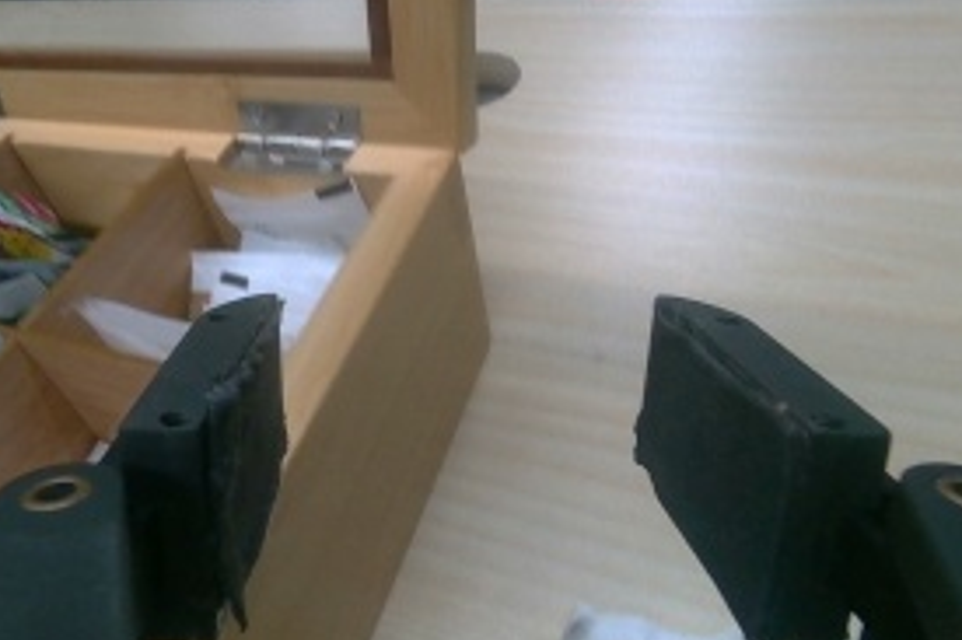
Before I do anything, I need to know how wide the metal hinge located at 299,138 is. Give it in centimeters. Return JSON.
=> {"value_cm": 1.7}
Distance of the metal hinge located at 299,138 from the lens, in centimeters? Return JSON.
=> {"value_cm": 20.6}
